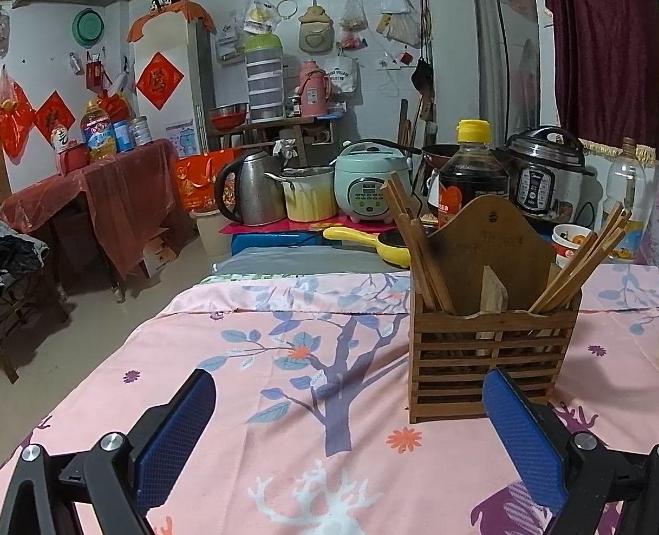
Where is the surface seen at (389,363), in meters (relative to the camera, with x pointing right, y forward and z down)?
(0.068, 0.363, 0.109)

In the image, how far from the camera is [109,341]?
4.235 feet

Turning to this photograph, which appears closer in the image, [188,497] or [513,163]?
[188,497]

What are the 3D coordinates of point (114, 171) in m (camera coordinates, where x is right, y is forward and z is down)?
(-1.069, 1.353, -0.478)

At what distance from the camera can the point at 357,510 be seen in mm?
199

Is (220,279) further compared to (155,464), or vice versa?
(220,279)

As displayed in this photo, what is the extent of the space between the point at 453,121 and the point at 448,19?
2.387 feet

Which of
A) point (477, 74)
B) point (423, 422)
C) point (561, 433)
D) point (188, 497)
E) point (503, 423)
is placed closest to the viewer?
point (561, 433)

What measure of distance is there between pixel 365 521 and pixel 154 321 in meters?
0.445

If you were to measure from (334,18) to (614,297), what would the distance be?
2348 mm

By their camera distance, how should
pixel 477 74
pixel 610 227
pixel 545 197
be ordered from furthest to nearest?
pixel 477 74 → pixel 545 197 → pixel 610 227

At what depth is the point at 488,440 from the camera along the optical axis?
9.54 inches

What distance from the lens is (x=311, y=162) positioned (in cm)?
208.6

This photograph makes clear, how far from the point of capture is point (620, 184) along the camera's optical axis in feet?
1.694

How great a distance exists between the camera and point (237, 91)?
7.177 feet

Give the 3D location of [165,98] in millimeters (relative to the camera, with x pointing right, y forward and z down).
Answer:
(-1178, 1946, -1206)

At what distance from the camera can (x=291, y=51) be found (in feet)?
6.536

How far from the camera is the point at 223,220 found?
6.169 feet

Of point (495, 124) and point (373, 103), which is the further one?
point (373, 103)

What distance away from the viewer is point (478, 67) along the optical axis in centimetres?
172.3

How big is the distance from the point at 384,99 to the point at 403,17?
65.0cm

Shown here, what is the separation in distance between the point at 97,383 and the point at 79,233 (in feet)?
6.551

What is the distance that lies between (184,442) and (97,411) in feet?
1.117
